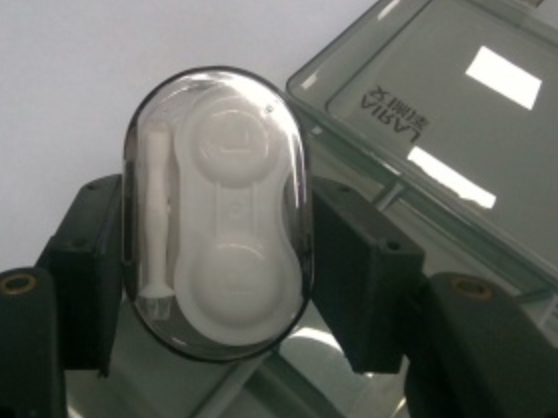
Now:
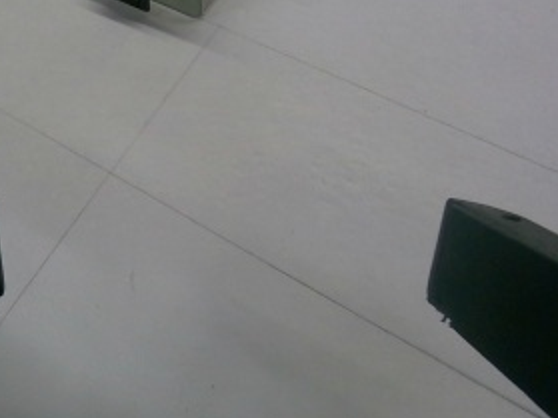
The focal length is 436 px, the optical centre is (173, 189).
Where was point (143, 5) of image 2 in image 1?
out of view
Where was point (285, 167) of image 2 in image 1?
out of view
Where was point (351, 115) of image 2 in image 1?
out of view
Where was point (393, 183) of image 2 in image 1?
out of view
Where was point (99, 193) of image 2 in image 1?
out of view
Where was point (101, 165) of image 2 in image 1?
out of view
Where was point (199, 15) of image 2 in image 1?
out of view
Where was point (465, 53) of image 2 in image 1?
out of view
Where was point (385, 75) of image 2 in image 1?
out of view
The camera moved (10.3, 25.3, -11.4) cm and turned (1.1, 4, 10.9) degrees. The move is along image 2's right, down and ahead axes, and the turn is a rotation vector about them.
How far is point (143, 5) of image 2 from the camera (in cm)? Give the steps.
Same point in image 1: out of view, so can't triangulate
Depth by eye ≈ 21.0 cm
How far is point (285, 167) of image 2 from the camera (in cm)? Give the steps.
Same point in image 1: out of view, so can't triangulate
Depth by eye ≈ 18.3 cm
